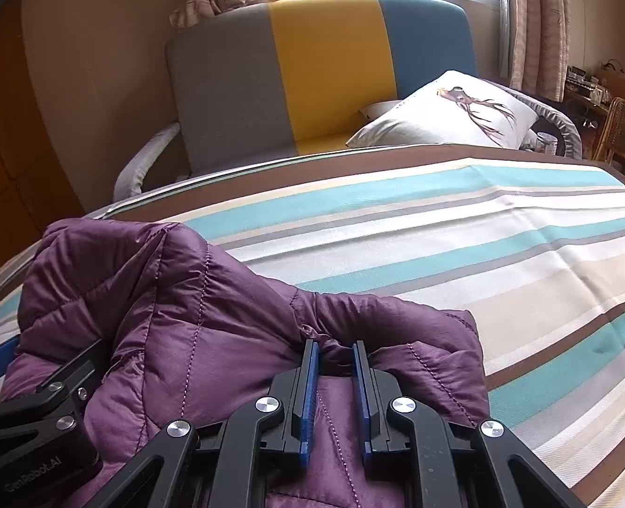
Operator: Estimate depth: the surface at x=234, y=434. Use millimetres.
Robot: 61
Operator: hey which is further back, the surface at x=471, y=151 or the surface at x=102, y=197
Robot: surface at x=102, y=197
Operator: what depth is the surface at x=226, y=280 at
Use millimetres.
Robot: 119
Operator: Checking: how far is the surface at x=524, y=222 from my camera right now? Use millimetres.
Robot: 197
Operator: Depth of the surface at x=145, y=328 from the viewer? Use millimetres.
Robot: 105
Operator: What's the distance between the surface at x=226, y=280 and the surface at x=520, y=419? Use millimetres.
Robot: 157
